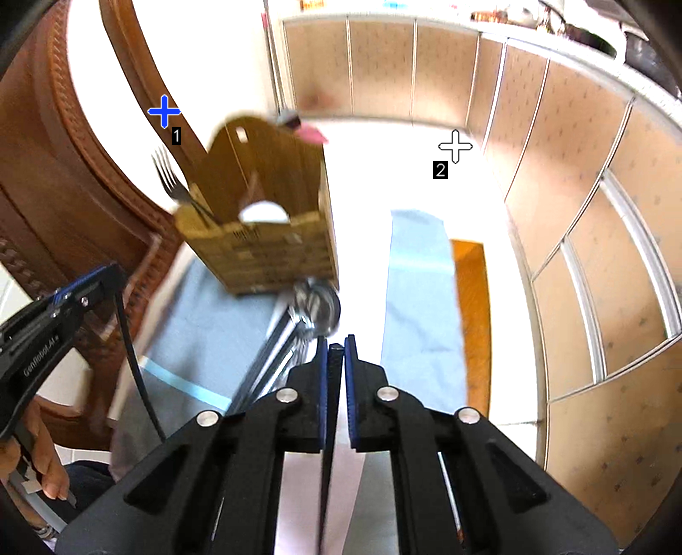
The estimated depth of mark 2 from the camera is 125 cm.
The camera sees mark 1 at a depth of 22 cm.
